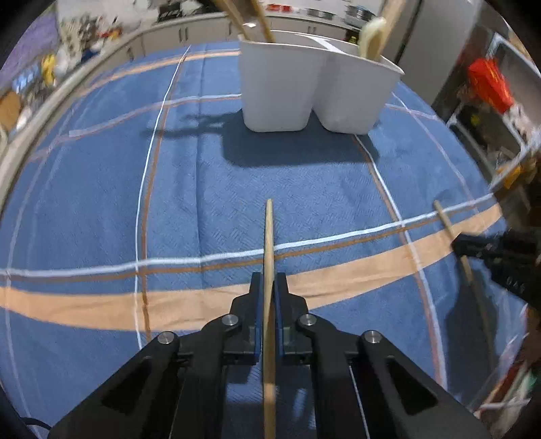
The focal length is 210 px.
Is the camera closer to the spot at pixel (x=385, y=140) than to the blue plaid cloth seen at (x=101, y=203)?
no

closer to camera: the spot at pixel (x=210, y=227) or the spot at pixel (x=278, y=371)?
That's the spot at pixel (x=278, y=371).

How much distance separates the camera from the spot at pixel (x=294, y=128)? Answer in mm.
188mm from the camera.

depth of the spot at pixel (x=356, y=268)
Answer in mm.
It's roughly 138mm from the lens.

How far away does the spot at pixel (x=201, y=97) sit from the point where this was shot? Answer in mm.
Estimated at 215mm.

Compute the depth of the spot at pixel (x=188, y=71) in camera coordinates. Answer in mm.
257mm from the camera.

